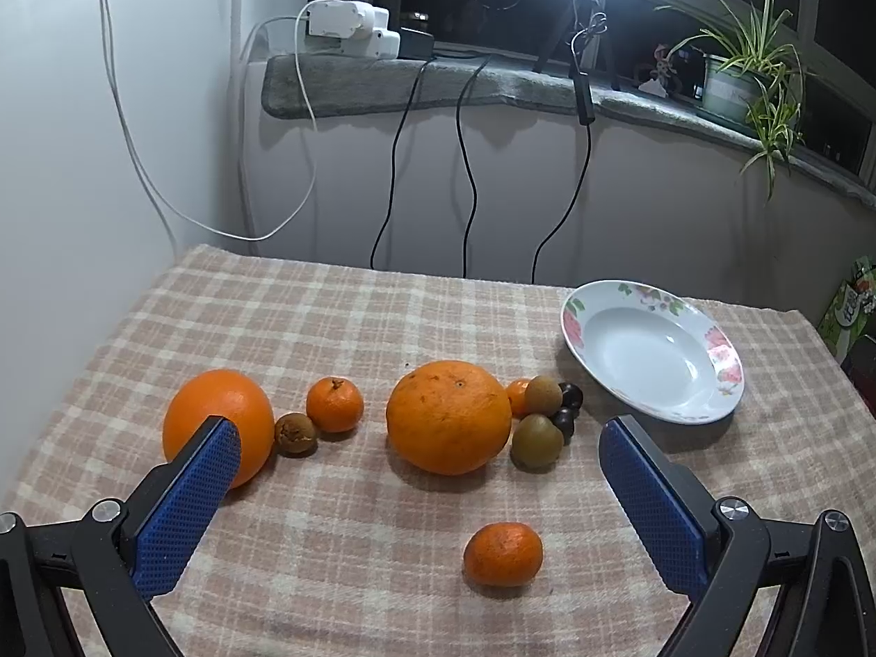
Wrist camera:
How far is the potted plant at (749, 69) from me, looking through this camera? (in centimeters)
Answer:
44.8 cm
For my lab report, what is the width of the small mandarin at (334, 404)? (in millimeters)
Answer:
37 mm
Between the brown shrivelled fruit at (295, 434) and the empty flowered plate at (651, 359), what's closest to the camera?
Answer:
the brown shrivelled fruit
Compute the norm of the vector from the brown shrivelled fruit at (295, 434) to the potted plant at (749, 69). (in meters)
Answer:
0.761 m
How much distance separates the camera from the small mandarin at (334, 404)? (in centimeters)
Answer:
25.5 cm
